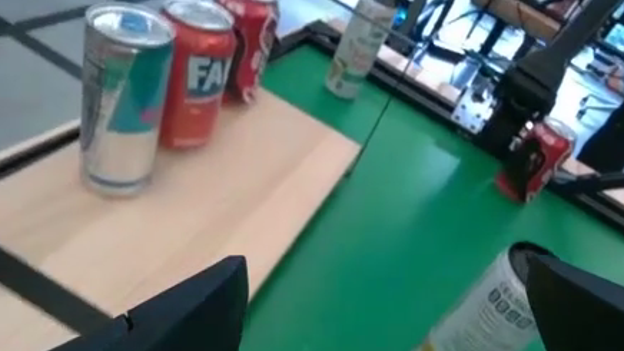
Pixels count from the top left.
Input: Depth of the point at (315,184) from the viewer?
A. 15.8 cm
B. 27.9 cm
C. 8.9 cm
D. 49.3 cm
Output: D
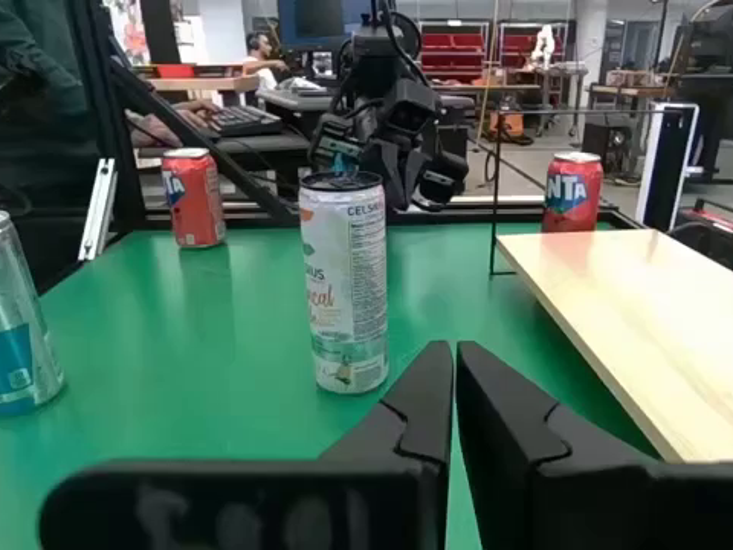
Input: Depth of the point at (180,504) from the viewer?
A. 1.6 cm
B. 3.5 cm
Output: B
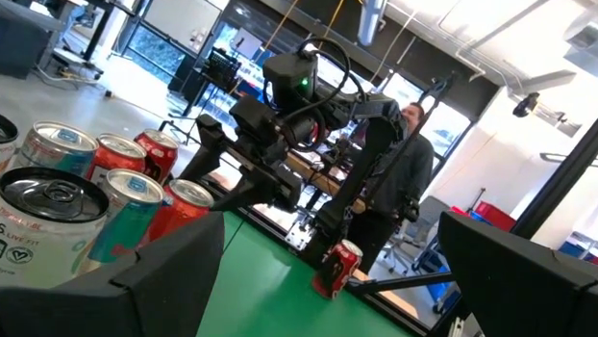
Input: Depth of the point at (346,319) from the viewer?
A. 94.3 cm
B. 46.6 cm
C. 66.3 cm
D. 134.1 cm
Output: C
